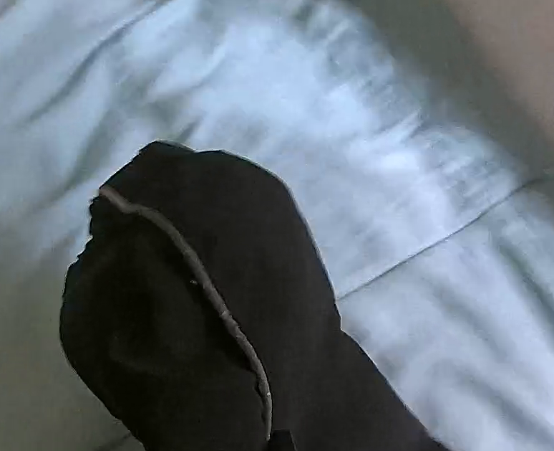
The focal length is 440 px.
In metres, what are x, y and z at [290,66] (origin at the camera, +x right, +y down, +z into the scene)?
(0.016, -0.155, 0.410)

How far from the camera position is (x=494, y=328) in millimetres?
327

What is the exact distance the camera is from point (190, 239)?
0.135 metres

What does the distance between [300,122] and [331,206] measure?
0.089 meters

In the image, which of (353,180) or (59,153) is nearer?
(59,153)

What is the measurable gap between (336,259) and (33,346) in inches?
7.47

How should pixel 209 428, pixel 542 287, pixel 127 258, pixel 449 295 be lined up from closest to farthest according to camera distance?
pixel 209 428 → pixel 127 258 → pixel 449 295 → pixel 542 287

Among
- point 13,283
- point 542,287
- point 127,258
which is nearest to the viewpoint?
point 127,258

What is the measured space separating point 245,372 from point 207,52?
308 millimetres

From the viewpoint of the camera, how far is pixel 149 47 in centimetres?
32.5

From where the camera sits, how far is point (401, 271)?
313mm

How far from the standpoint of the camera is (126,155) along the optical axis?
0.835ft

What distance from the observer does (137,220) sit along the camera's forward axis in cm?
13.6

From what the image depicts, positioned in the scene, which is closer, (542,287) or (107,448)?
(107,448)

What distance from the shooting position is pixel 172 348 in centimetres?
11.9

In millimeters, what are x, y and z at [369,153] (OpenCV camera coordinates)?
(83, -67, 391)

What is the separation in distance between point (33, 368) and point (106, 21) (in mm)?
284

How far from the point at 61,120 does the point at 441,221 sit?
1.039 ft

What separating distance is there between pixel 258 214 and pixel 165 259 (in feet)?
0.116

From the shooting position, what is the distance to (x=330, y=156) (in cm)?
35.8

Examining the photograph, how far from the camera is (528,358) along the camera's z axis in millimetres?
325

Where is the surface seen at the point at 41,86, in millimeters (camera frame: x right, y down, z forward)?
(-151, -101, 257)

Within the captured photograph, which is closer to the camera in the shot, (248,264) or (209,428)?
(209,428)
